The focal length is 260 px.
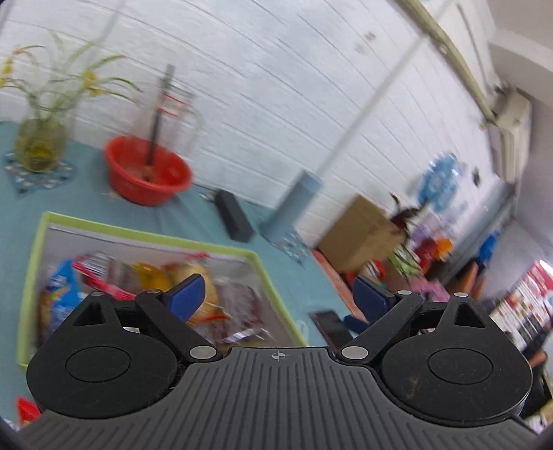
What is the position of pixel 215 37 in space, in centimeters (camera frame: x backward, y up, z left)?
(-41.9, 36.5, 13.5)

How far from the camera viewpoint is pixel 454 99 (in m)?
0.804

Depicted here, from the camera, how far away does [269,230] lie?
0.617m

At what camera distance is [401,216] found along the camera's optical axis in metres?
0.871

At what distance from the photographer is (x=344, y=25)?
19.29 inches

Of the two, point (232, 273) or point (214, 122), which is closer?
point (232, 273)

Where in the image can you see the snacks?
(144, 277)

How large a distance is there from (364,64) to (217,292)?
0.657 metres

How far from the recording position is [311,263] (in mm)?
656

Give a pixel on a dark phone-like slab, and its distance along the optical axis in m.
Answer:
[328, 325], 0.470 m

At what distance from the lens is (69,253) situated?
21.5cm

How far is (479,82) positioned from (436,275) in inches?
57.51

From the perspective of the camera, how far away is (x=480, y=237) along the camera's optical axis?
92.71 inches

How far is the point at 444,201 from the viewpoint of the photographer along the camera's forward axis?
4.266 feet

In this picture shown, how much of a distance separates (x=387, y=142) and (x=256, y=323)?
0.770 meters

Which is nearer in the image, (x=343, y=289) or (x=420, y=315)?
(x=420, y=315)

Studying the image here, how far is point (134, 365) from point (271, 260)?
1.667 ft

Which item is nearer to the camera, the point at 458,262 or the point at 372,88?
the point at 372,88

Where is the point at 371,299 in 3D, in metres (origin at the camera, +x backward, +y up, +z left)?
(-0.110, -0.038, -0.042)
